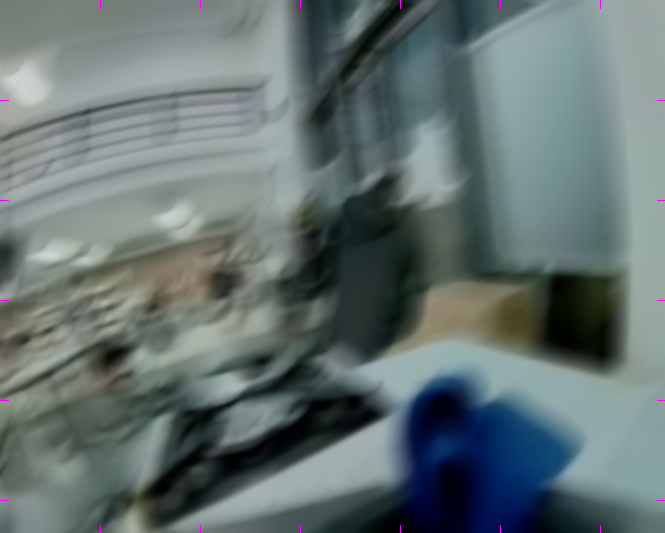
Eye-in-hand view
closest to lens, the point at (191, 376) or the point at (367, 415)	the point at (367, 415)
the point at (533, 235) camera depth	1.3 m
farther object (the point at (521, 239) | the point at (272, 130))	the point at (272, 130)
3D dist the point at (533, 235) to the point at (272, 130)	4.0 m
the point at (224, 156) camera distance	4.7 m
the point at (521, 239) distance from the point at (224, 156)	4.4 m
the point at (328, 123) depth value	3.6 m
